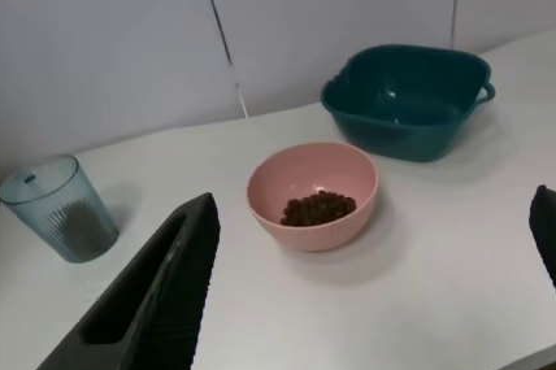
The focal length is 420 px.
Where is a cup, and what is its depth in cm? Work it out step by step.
Pixel: (60, 212)
Endpoints: (26, 168), (108, 249)
Apparent size = √((108 − 26)² + (249 − 168)²) = 115 px
True size ≈ 13.0 cm
Depth = focal length × true size / apparent size = 420 × 13.0 / 115 = 47.5 cm
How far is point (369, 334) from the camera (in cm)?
39.8
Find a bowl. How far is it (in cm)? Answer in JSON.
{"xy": [274, 182], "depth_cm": 50.1}
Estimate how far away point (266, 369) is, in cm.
38.2
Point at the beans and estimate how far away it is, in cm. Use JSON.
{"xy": [317, 207], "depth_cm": 48.9}
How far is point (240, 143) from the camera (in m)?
0.65
